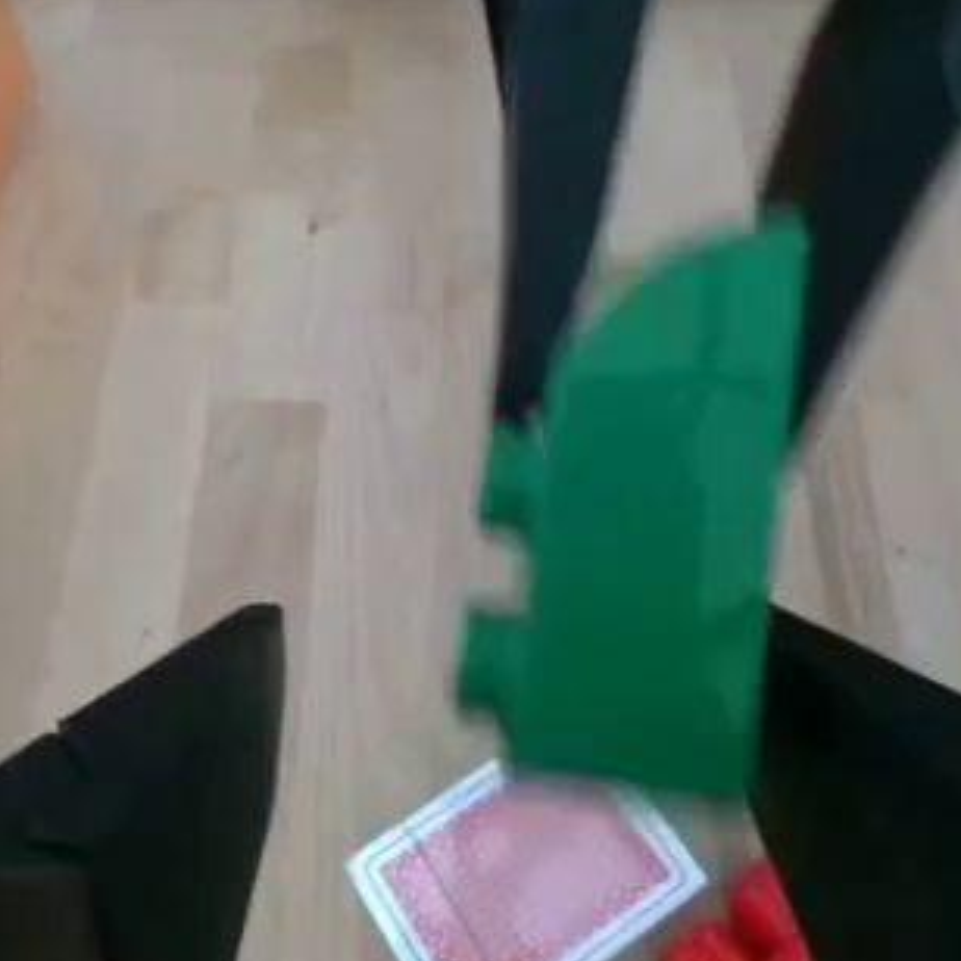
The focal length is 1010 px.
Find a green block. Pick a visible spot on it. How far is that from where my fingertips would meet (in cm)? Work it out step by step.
Where the fingertips would meet: at (495, 633), depth ~ 11.0 cm
Green block: at (613, 678), depth ~ 8.1 cm
Ahead = object depth - fingertip depth = 8.1 - 11.0 = -2.9 cm
Right of the fingertips ~ 0.7 cm
Down from the fingertips ~ -0.1 cm
Total distance = sqrt(ahead**2 + right**2 + down**2) = sqrt((-2.9)**2 + 0.7**2 + (-0.1)**2) = 3.0 cm
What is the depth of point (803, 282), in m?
0.085
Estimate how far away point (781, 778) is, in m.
0.091
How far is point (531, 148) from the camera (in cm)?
8.6
